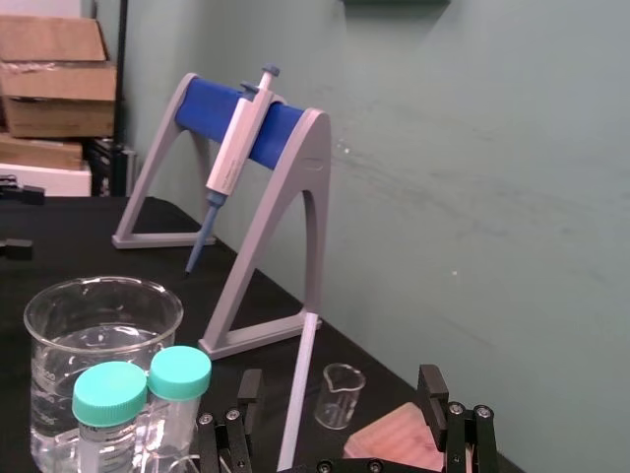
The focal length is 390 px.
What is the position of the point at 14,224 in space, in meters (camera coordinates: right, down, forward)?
(-0.469, -0.029, 0.591)

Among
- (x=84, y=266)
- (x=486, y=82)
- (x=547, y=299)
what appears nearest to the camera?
(x=84, y=266)

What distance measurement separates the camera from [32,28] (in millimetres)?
1428

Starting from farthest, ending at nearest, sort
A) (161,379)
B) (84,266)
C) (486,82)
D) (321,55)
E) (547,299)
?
(321,55)
(486,82)
(547,299)
(84,266)
(161,379)

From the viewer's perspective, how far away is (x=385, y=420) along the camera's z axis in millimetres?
320

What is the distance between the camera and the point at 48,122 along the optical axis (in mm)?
1555

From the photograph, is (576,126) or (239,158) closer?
(239,158)

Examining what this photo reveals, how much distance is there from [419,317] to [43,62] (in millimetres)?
1669

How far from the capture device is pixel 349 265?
33.93 inches

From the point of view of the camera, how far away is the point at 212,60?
1.204 metres

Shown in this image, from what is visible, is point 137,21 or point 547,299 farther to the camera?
point 137,21

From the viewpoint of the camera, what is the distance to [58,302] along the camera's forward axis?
269mm

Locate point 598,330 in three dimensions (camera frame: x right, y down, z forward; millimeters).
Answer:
(391, 123, 537)

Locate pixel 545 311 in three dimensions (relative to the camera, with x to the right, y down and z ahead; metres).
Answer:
(0.344, 0.105, 0.583)

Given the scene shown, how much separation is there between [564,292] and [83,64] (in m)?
1.818

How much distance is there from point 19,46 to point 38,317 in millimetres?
1678

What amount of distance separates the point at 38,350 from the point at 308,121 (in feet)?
0.924

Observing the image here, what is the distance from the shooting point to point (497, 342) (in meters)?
0.640

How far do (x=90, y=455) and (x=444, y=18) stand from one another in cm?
75.5

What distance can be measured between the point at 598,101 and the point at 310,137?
0.418m

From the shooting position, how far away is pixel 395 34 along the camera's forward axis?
2.403 ft

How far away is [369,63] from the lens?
779 millimetres

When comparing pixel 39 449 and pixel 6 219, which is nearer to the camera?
pixel 39 449
